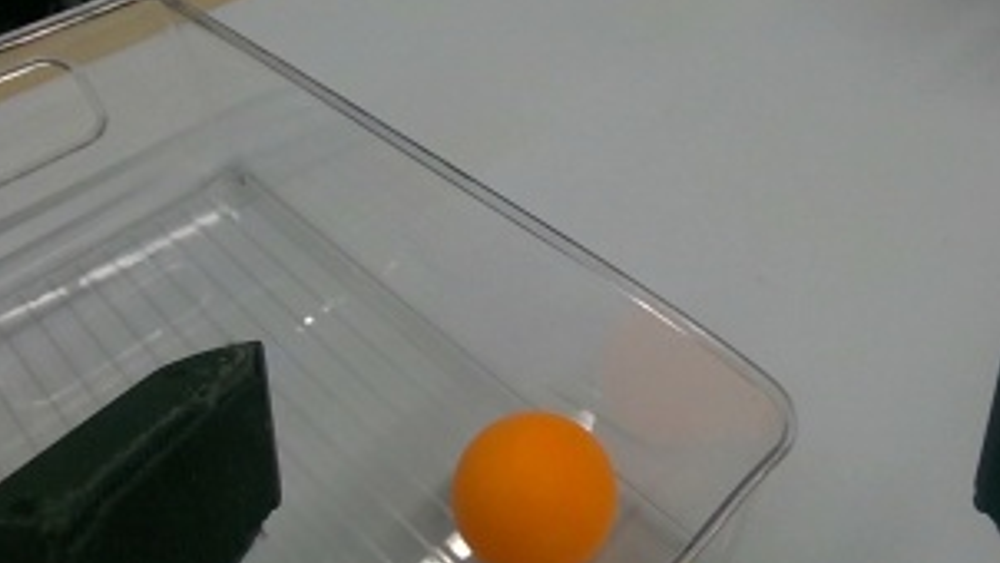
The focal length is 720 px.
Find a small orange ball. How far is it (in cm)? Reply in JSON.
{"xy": [534, 478], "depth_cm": 16.3}
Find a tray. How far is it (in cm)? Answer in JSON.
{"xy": [140, 206], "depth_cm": 27.9}
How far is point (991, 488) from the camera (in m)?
0.084
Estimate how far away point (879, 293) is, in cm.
24.4
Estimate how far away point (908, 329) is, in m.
0.234
